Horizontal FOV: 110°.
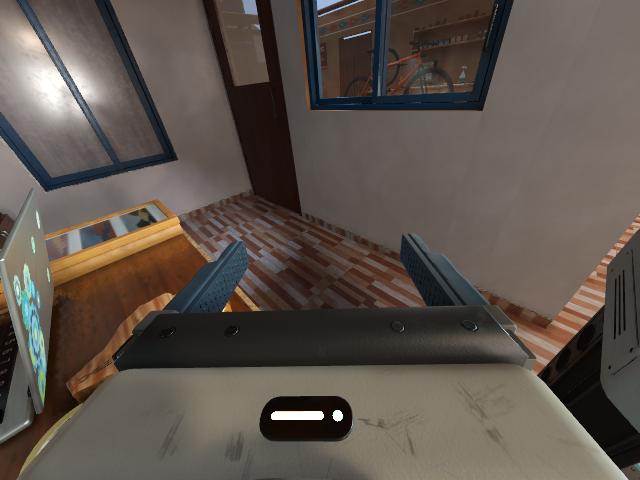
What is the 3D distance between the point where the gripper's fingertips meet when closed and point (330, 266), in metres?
1.50

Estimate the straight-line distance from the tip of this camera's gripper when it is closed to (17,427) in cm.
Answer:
48.3

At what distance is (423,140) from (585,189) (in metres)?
0.64

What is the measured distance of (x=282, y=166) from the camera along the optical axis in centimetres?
217.3

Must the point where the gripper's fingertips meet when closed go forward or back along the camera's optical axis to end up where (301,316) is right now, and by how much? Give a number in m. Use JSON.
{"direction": "back", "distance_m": 0.090}

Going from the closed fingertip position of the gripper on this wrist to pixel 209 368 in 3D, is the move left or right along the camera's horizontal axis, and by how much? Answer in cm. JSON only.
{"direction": "left", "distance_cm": 3.1}

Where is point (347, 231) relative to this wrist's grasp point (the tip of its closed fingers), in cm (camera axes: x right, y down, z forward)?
(22.9, -7.8, 172.6)

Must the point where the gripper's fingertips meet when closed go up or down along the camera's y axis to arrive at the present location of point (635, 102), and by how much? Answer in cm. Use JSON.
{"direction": "up", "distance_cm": 41.9}

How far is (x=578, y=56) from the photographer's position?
710mm

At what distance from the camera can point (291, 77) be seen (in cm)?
159.0

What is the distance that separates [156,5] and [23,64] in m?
1.00

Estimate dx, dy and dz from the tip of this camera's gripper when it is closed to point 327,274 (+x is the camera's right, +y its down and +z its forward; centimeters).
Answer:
(5.1, 23.5, 141.5)

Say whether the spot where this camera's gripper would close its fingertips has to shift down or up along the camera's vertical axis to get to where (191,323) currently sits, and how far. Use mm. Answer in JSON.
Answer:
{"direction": "down", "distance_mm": 20}

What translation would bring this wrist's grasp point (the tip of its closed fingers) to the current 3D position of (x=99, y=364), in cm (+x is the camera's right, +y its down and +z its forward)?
(-32.2, 17.4, 16.3)

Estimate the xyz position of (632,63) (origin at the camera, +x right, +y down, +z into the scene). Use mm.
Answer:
(902, -509, 651)

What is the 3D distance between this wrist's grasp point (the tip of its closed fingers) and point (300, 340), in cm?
10.1

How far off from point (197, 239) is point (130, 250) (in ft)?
5.30

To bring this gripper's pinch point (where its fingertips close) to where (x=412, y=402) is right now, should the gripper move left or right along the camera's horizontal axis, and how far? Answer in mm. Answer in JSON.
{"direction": "right", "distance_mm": 18}

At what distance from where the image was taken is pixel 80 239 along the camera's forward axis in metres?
0.62

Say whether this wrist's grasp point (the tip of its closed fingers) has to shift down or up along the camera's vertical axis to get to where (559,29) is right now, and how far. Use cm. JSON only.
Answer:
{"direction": "up", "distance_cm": 67.3}
